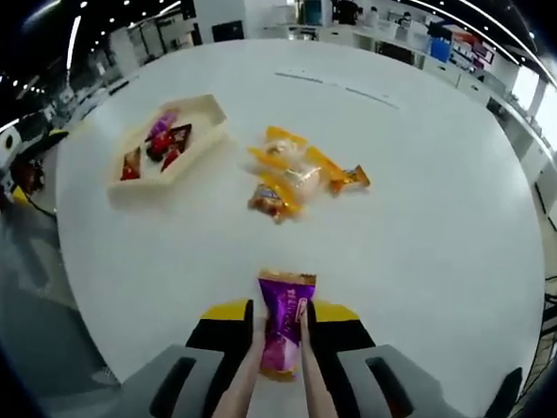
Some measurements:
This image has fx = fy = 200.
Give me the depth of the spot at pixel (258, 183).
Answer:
208 millimeters.
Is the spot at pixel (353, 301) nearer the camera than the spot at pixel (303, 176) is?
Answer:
Yes.
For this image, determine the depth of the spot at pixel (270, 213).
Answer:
187 millimeters.
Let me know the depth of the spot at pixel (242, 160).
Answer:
231 millimeters.
